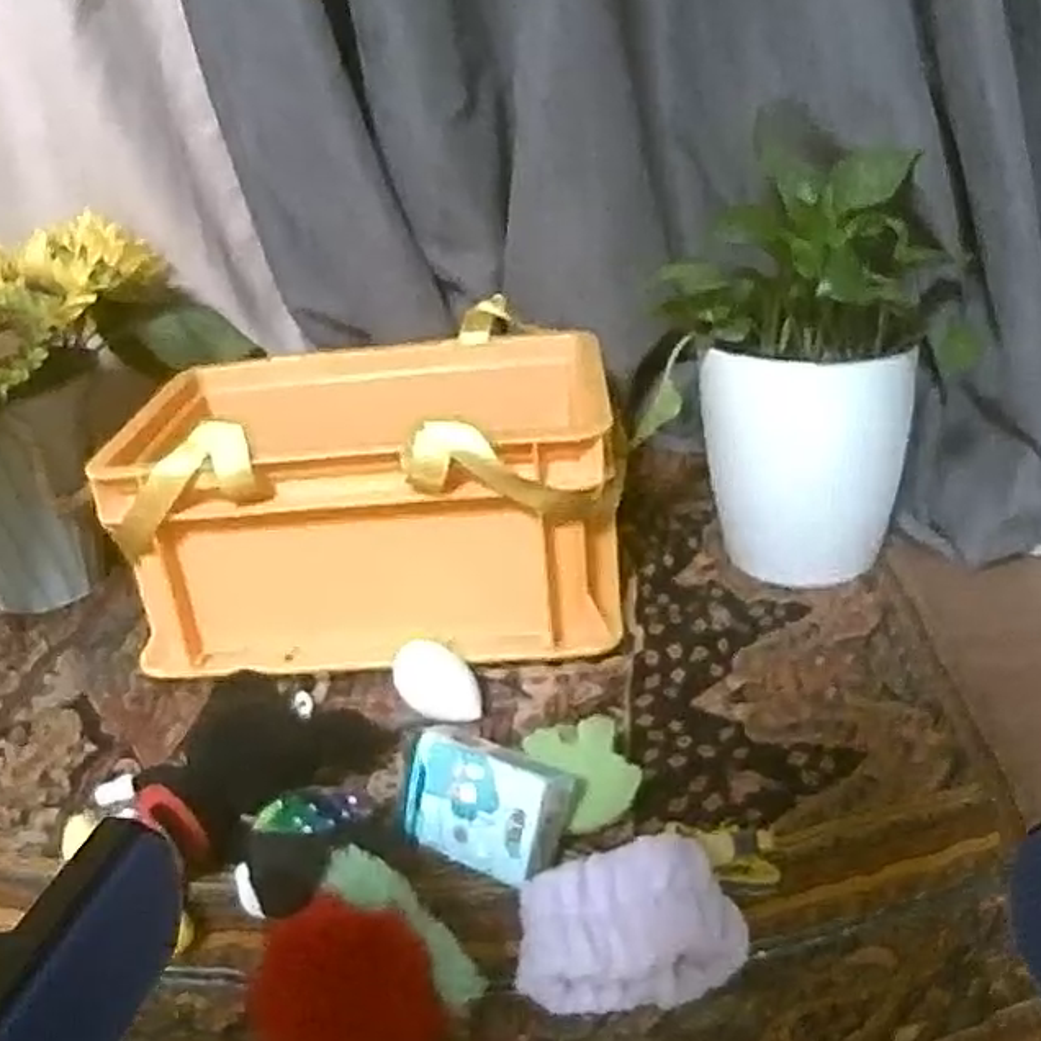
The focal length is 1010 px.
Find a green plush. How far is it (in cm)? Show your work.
Position in the image: (585, 748)
Opposite edges: (564, 725), (615, 821)
Size in the image = sqrt((615 - 564)^2 + (821 - 725)^2) = 109 px
Real size ≈ 5.0 cm
Depth = focal length * real size / size in the image = 1010 * 5.0 / 109 = 46.3 cm
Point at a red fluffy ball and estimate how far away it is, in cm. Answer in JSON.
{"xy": [339, 1000], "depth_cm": 31.6}
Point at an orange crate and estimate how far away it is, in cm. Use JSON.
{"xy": [303, 513], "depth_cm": 52.6}
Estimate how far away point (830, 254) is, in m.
0.538
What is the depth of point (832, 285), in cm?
53.9
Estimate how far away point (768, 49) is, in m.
0.603
